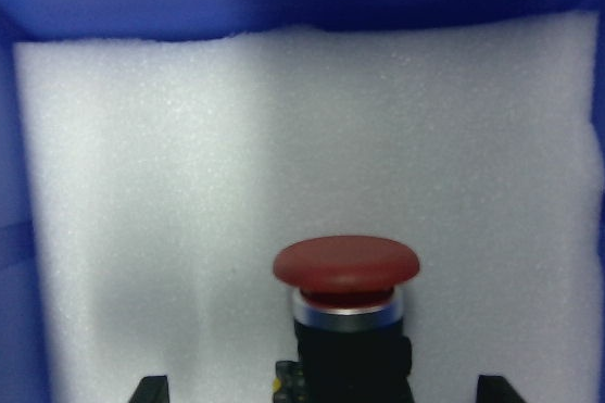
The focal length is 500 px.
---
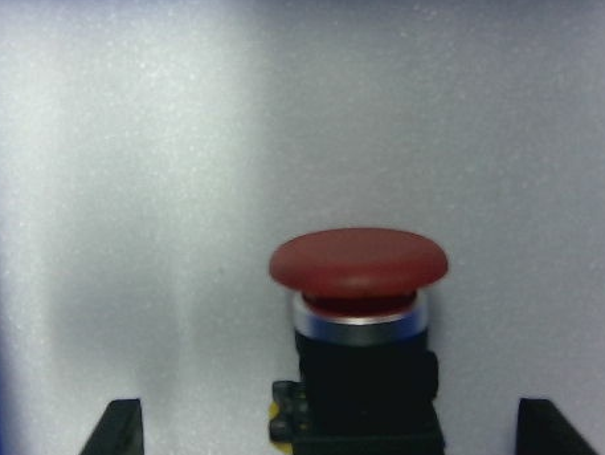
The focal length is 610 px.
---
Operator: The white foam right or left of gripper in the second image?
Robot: left
